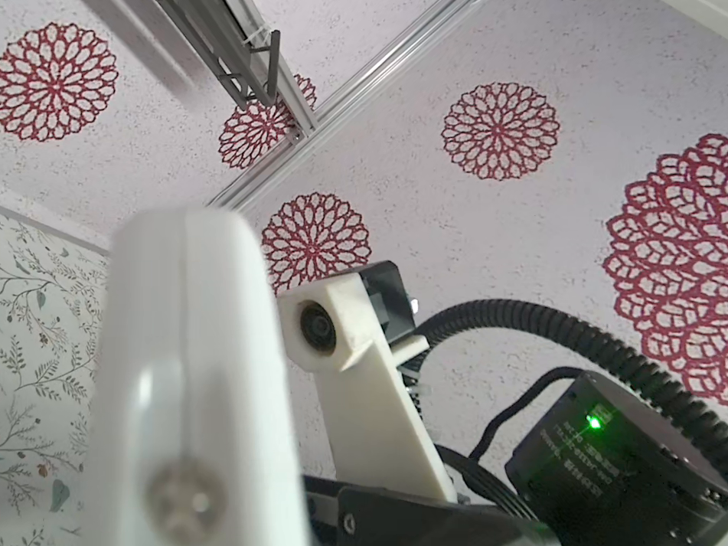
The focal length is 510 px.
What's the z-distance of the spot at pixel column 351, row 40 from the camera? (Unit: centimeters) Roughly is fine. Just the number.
88
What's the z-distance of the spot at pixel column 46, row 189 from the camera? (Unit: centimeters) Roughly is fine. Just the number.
66
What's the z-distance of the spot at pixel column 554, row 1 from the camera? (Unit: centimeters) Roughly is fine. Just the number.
96
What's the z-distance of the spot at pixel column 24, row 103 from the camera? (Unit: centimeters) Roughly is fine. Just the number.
54
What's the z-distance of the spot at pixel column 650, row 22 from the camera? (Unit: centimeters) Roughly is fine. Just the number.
93
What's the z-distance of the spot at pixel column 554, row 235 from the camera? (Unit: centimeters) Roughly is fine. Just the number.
90
